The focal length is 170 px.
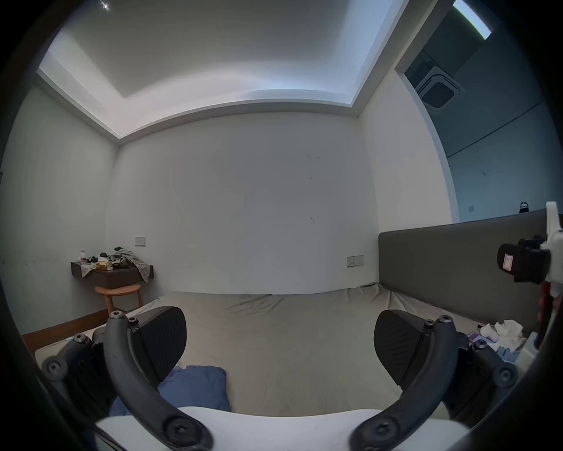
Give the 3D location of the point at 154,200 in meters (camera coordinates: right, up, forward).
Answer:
(-1.344, 0.276, 1.429)

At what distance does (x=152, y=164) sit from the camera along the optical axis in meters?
1.46

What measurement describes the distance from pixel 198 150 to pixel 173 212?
27.14 inches

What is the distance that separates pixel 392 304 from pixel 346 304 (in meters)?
0.33

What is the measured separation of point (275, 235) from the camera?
4.724 ft

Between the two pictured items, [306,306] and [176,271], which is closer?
[306,306]

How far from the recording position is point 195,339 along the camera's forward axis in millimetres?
622

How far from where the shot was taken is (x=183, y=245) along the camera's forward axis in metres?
1.40

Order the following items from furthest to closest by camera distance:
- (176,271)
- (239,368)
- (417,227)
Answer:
(176,271)
(417,227)
(239,368)

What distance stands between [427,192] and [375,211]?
2.190ft

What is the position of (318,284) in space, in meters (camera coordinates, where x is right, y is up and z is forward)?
(0.331, -0.522, 1.410)

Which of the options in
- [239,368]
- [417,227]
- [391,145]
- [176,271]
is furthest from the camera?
[176,271]

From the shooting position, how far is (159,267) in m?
1.37

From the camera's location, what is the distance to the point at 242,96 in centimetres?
147.5

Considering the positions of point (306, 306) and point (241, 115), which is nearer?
point (306, 306)

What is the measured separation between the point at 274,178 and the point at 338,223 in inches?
28.19

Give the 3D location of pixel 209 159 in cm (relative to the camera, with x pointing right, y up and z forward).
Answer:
(-71.7, 66.3, 148.4)

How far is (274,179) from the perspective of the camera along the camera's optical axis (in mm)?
1487

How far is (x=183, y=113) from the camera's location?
1.37m

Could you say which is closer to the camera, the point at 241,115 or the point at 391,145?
the point at 391,145

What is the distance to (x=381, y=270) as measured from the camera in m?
1.34

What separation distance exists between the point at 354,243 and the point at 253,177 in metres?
1.11

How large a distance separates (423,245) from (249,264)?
1357 millimetres
